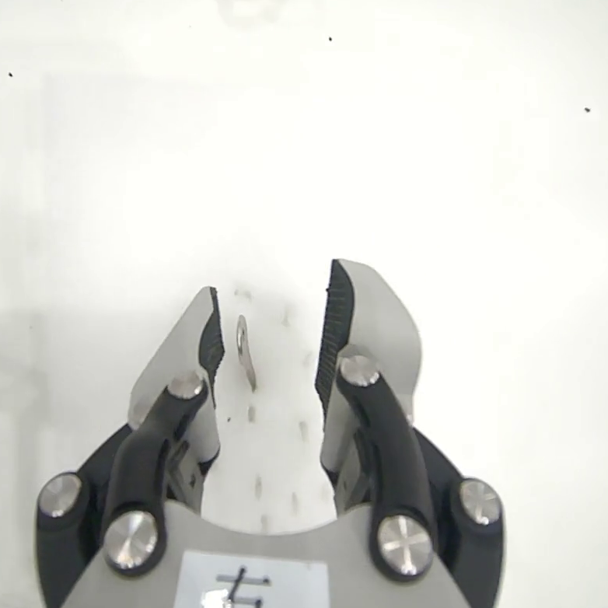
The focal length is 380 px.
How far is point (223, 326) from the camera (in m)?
0.154
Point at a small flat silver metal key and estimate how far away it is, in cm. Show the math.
Pixel: (246, 352)
Edge pixels: (238, 317), (251, 391)
Apparent size = √((251 - 238)² + (391 - 317)²) = 75 px
Real size ≈ 3.1 cm
Distance from the camera = focal length × real size / apparent size = 380 × 3.1 / 75 = 15.7 cm
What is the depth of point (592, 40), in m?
0.248
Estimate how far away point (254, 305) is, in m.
0.159
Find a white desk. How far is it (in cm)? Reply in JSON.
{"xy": [453, 131], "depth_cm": 19.9}
